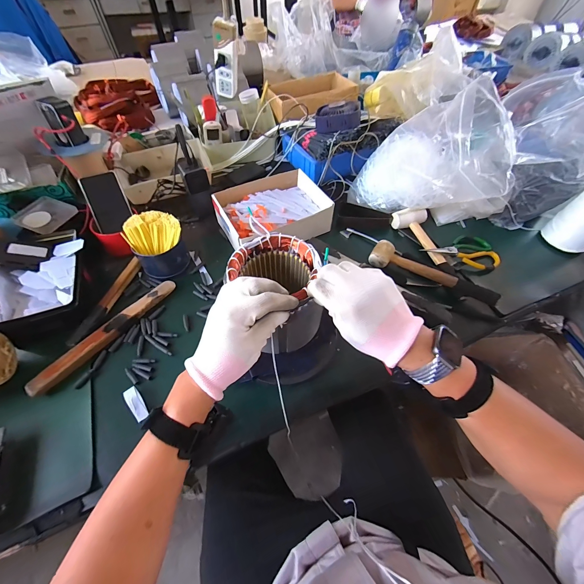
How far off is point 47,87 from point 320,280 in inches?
30.55

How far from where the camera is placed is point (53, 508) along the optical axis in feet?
1.194

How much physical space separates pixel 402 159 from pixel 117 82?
116.9 cm

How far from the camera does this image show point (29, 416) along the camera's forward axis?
0.425m

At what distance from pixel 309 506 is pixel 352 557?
0.872ft

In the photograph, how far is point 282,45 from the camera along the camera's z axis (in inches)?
44.97

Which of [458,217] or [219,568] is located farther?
[458,217]

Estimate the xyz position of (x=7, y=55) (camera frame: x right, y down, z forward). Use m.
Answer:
(-1.123, -0.932, 1.075)

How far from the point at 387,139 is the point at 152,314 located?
685 millimetres

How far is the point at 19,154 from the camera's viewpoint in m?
0.670

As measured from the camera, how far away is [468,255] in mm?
630

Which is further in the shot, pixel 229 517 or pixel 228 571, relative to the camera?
pixel 229 517

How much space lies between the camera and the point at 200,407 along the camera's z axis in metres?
0.296

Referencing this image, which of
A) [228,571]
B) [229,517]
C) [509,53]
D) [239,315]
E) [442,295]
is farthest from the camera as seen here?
[509,53]

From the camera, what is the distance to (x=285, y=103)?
2.658ft

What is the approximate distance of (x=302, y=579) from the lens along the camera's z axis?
38.9cm

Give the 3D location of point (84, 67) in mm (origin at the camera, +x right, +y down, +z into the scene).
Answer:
(-963, -1041, 1263)

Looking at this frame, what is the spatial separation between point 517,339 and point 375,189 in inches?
30.54

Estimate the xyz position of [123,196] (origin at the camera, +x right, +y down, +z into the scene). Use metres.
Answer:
(-0.395, -0.224, 0.636)

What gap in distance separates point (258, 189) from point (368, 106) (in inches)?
20.33

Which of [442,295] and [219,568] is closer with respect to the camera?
[219,568]

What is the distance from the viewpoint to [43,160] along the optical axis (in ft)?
2.310

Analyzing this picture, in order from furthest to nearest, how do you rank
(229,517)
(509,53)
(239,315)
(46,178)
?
(509,53)
(46,178)
(229,517)
(239,315)
